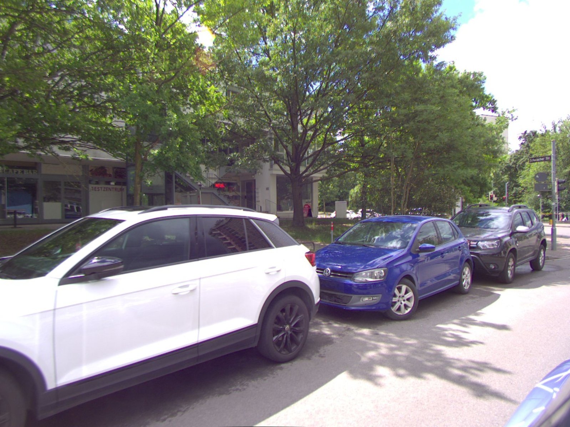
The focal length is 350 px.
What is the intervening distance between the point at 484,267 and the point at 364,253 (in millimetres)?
4203

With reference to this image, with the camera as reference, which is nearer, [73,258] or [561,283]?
[73,258]

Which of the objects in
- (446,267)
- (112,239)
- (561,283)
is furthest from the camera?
(561,283)

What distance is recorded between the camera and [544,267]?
32.1ft

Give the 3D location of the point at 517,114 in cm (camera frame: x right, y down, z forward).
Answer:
(1103, -454, 1748)

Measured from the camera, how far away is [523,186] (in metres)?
64.4

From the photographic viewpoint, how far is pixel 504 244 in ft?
25.7

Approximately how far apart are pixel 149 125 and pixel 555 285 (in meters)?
9.31

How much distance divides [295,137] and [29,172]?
14.1m

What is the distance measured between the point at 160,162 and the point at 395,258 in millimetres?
5779

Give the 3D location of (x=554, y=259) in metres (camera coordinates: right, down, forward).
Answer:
(8.46, 1.38, 11.68)

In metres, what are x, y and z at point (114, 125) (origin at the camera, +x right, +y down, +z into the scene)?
(-5.89, -2.94, 11.87)

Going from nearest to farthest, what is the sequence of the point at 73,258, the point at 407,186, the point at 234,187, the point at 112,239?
the point at 112,239
the point at 73,258
the point at 407,186
the point at 234,187

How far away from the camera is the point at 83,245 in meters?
2.35

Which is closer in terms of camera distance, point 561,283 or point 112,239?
point 112,239

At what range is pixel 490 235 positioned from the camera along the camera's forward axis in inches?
309

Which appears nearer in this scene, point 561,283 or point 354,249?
point 354,249

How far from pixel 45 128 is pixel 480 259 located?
9610 millimetres

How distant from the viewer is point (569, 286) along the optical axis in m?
7.43

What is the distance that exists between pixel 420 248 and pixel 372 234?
1.67 m

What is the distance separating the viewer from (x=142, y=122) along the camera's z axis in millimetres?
7619

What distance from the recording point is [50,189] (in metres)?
20.4

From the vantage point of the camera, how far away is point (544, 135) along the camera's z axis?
53.5 meters
